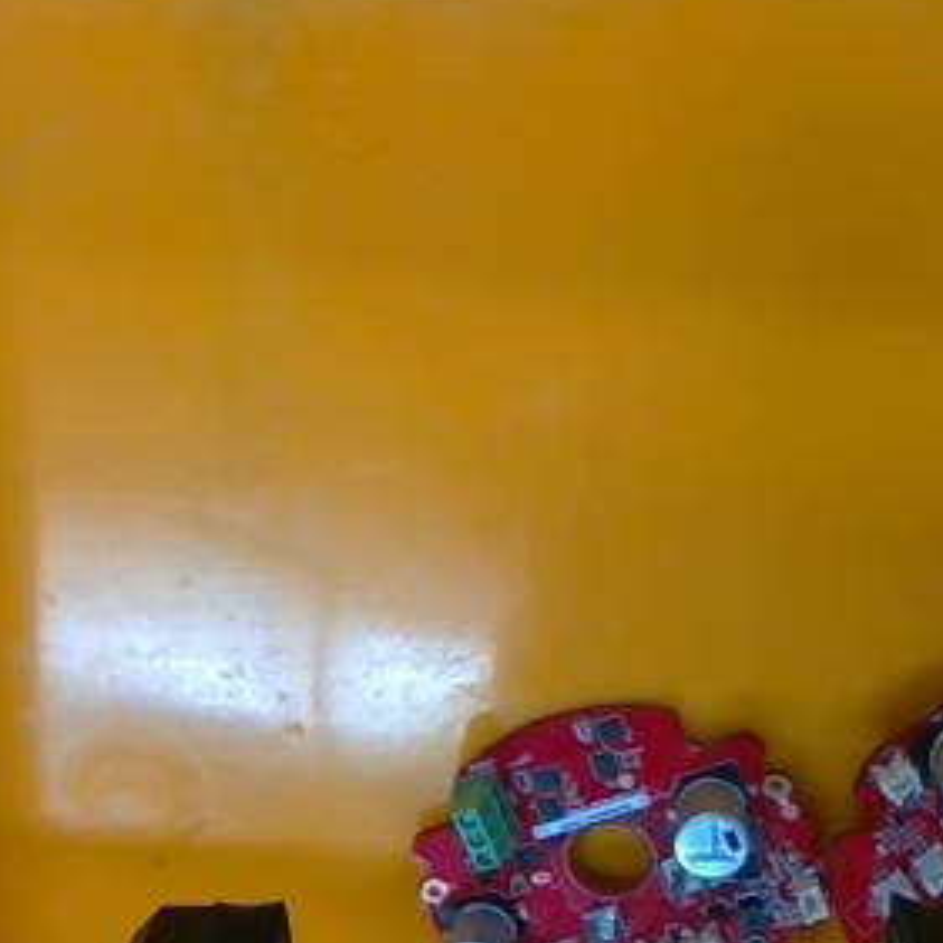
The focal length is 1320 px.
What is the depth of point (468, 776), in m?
0.298
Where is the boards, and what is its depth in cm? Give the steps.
Location: (625, 911)
Edges: (433, 923), (816, 840)
Size in pixels = sqrt((816 - 433)^2 + (923 - 840)^2) = 392 px
Physical size ≈ 9.1 cm
Distance from the camera = focal length * physical size / size in pixels = 1320 * 9.1 / 392 = 30.6 cm
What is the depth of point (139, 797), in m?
0.308
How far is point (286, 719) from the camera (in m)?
0.298
